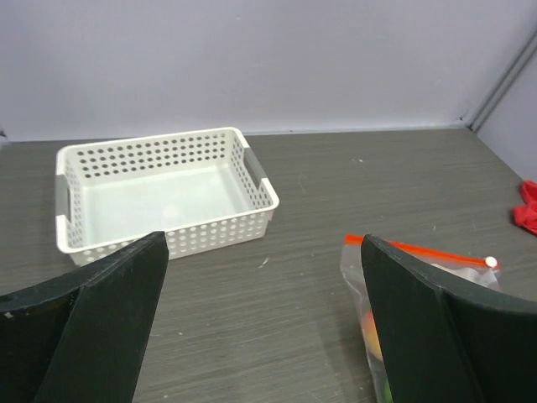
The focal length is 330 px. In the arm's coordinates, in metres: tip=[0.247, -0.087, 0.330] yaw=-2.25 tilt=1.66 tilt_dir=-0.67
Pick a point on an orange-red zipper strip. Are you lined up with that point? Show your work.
Orange-red zipper strip: pixel (351, 239)
Where the gripper would land if it went straight down: below the image
Offset right in the image ≈ 0.137 m
Offset up in the image ≈ 0.172 m
Image right, in the arm's axes = (cos(yaw), sin(yaw)) = (cos(-2.25), sin(-2.25)) = (-0.628, -0.778)
Image up, in the arm's axes = (-sin(yaw), cos(yaw)) = (0.778, -0.628)
Move = offset right × image right + offset up × image up = 0.137 × (-0.628, -0.778) + 0.172 × (0.778, -0.628) = (0.048, -0.215) m
Goal = tip + move = (0.247, -0.087) + (0.048, -0.215) = (0.295, -0.302) m
Length of the move = √(0.048² + (-0.215)²) = 0.220 m
Lined up (within 0.02 m)? 0.220 ≥ 0.02, so no
